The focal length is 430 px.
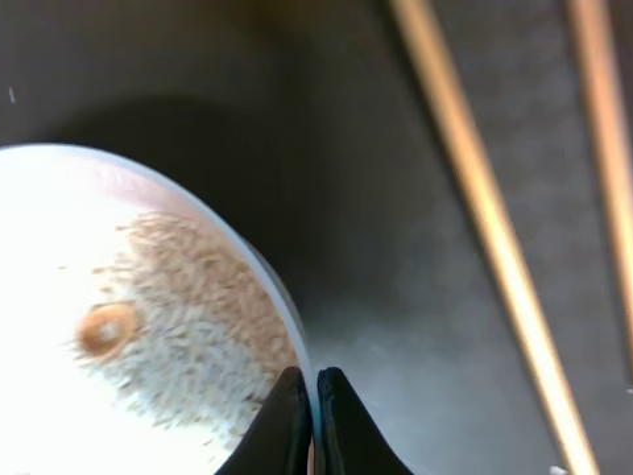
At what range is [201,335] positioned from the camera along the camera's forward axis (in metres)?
0.13

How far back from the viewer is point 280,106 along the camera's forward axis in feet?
0.48

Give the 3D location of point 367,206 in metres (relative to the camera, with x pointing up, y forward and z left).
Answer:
(0.011, 0.150, -0.018)

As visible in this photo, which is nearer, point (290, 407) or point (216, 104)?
point (290, 407)

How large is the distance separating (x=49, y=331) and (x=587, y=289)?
7.11 inches

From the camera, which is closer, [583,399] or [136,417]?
[136,417]

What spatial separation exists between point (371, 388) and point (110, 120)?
12.8cm

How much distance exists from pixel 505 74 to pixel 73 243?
0.15 meters

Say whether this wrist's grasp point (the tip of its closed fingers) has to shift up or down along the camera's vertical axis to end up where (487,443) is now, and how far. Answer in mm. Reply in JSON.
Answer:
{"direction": "down", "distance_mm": 39}

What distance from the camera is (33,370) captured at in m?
0.12

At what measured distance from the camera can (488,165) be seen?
153 millimetres

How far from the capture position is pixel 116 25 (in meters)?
0.14

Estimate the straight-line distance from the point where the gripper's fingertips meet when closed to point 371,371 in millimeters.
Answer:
60

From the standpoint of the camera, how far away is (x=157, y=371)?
128 mm

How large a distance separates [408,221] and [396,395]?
2.40 inches

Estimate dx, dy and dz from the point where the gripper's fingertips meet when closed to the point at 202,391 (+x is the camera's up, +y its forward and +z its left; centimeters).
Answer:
(-1.2, 3.2, 3.1)

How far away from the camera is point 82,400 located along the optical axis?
0.418ft

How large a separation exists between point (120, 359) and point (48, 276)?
0.03 meters

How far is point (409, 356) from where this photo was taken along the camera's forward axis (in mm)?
150

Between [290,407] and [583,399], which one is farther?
[583,399]

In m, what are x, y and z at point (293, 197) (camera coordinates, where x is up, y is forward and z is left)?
(0.014, 0.148, 0.008)

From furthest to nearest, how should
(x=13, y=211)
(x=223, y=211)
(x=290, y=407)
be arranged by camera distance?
1. (x=223, y=211)
2. (x=13, y=211)
3. (x=290, y=407)

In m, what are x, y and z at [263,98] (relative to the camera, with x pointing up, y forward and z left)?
(0.048, 0.147, 0.018)

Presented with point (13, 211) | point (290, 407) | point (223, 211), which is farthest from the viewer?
point (223, 211)

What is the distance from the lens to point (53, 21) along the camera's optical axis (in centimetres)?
14.2

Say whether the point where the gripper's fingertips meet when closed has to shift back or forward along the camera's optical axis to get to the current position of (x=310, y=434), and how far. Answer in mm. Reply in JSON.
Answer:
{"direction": "back", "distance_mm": 27}

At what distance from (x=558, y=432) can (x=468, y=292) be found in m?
0.06
